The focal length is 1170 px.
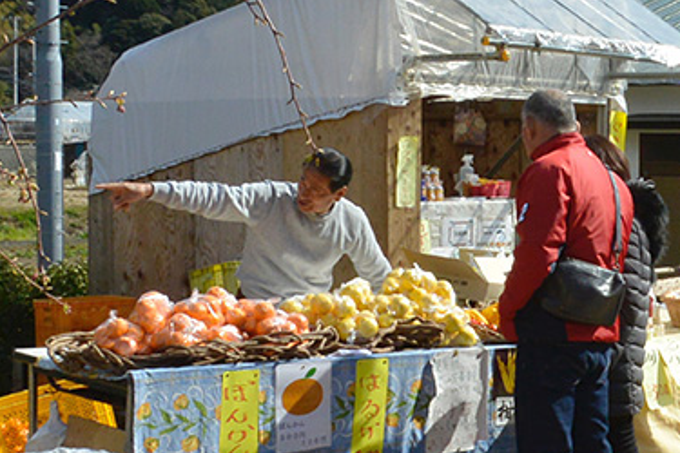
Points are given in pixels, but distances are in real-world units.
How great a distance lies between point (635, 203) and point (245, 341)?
1.83 m

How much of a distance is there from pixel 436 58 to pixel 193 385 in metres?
4.21

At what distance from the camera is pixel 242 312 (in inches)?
203

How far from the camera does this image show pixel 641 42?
9357 millimetres

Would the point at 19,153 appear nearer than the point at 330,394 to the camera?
Yes

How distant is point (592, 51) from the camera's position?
873 cm

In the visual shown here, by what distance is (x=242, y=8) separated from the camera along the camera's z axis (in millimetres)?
9312

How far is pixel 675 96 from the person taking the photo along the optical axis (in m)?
16.8

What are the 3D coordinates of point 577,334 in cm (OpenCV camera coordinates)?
(91, 42, 447)

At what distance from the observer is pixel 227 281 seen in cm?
898

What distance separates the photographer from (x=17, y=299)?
857 centimetres

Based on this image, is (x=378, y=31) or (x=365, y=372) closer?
(x=365, y=372)

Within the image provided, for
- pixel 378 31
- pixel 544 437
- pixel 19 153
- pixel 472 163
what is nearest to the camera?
pixel 19 153

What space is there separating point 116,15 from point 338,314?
2001 inches

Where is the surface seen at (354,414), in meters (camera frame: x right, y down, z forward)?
(0.06, 0.81, 5.03)

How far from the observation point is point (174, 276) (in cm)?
1031

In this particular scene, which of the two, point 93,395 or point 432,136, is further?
point 432,136

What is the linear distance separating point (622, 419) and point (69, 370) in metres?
2.34

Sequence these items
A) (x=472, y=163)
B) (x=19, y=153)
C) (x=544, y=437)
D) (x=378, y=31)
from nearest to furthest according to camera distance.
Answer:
(x=19, y=153), (x=544, y=437), (x=378, y=31), (x=472, y=163)

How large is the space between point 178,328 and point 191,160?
5531 mm

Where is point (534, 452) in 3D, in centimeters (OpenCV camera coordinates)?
(76, 88, 453)

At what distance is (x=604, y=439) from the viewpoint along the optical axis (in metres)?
4.70

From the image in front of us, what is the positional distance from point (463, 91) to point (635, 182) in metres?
4.00
